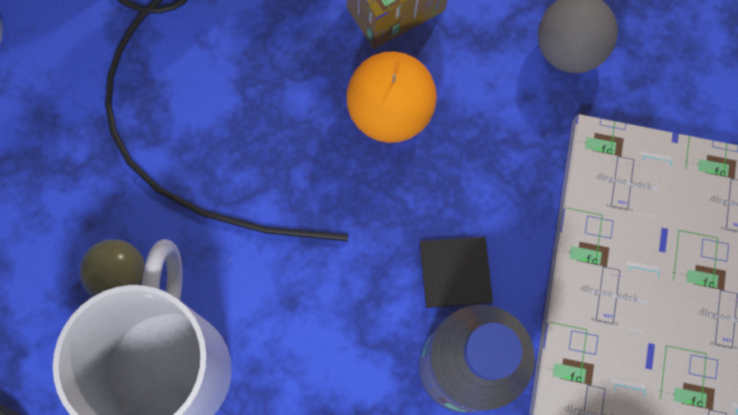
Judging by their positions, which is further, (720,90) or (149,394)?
(720,90)

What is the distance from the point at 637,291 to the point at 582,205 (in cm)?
7.0

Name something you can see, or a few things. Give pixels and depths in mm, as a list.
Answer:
- mug (142,350): 583 mm
- ball (577,34): 596 mm
- tile (455,272): 600 mm
- bottle (477,360): 459 mm

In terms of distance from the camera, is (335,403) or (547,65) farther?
(547,65)

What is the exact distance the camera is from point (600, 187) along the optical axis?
0.608 meters

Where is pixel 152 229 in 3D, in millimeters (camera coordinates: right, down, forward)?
(-154, 16, 608)

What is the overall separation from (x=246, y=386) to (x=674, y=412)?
0.947 feet

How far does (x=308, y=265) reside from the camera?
1.982ft

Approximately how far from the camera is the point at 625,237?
59.9 centimetres

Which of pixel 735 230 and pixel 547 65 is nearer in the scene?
pixel 735 230

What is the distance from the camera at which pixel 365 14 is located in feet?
2.022

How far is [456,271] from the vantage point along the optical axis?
600 mm

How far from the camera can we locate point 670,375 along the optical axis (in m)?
0.576

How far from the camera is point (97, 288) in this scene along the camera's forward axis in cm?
56.0

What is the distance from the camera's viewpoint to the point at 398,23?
24.69 inches

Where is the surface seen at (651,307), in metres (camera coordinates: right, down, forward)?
(0.195, 0.069, 0.587)

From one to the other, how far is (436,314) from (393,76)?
167 millimetres

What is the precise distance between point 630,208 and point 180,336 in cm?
32.7
